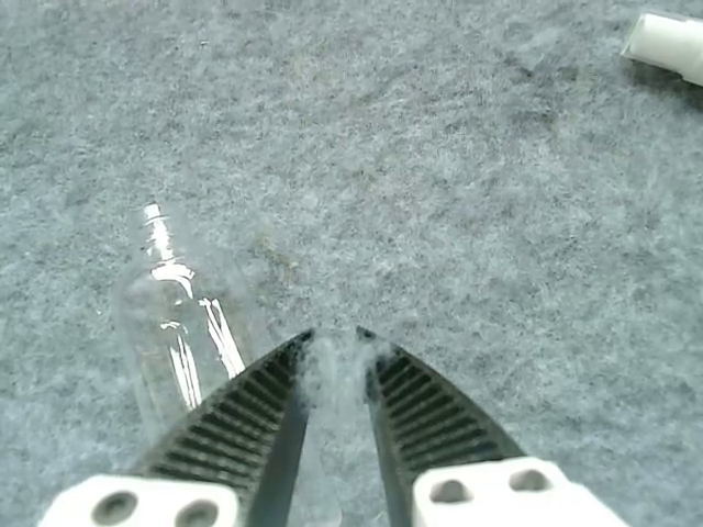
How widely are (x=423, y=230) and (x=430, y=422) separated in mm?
95

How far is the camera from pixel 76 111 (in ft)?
0.683

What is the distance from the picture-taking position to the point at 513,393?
0.529 ft

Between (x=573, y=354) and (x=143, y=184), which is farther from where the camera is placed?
(x=143, y=184)

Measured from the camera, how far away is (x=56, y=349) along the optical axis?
17.8 cm

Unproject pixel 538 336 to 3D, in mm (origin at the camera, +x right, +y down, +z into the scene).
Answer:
(63, 25, 166)

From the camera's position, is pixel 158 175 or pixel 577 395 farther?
pixel 158 175

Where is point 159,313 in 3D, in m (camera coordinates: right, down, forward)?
(-0.069, 0.019, 0.179)

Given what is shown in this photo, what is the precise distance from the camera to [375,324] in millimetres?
172

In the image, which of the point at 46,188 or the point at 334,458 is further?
the point at 46,188

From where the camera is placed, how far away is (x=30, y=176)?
201 millimetres

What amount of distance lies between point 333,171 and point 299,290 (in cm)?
4.8

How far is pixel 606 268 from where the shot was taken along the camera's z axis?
0.171 metres

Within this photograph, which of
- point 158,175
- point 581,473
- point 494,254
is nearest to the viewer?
point 581,473

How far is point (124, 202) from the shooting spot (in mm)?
194

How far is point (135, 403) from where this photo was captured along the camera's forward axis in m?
0.170

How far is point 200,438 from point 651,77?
0.202 metres

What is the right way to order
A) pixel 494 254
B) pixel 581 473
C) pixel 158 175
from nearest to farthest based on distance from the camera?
pixel 581 473, pixel 494 254, pixel 158 175

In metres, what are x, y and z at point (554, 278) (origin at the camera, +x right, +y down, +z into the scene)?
(0.070, 0.006, 0.171)

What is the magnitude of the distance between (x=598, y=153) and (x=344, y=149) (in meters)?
0.094

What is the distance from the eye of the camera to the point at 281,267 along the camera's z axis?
18.0 cm

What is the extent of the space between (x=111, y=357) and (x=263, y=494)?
0.115 meters

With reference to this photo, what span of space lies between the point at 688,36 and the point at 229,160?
0.175 metres
